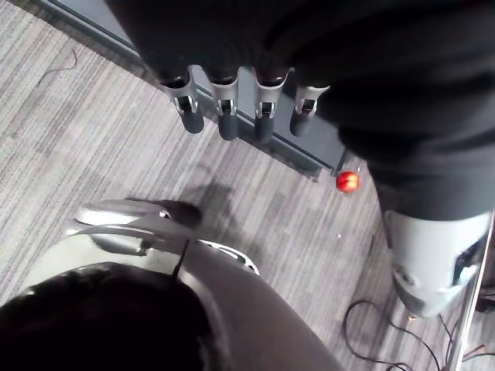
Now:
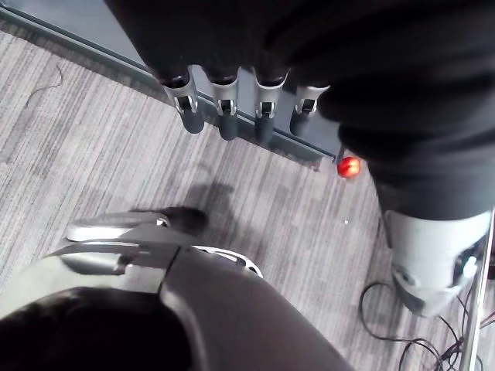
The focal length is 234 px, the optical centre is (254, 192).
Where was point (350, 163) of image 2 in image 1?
[349, 178]
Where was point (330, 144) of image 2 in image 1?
[329, 156]
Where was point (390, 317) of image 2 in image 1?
[374, 337]
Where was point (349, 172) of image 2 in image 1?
[348, 187]
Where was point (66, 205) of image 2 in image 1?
[65, 185]
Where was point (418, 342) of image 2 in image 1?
[400, 367]
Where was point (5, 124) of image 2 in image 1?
[16, 100]
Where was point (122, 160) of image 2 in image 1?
[125, 148]
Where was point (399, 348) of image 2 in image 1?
[380, 369]
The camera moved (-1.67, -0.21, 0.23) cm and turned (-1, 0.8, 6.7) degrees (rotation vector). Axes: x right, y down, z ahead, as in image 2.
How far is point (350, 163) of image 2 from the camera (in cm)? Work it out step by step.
Same point in image 1: (349, 178)
Lens distortion: small
Corrected for the turn = (349, 178) rotated by (1, -0.8, -6.7) degrees = (343, 163)
Shift in x = 343 - 350 = -7 px, too small to triangulate
Estimated depth: about 60.9 cm
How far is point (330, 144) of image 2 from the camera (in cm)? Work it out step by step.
Same point in image 1: (329, 156)
Lens distortion: small
Corrected for the turn = (329, 156) rotated by (1, -0.8, -6.7) degrees = (321, 144)
Shift in x = 321 - 330 = -9 px, too small to triangulate
Estimated depth: about 49.7 cm
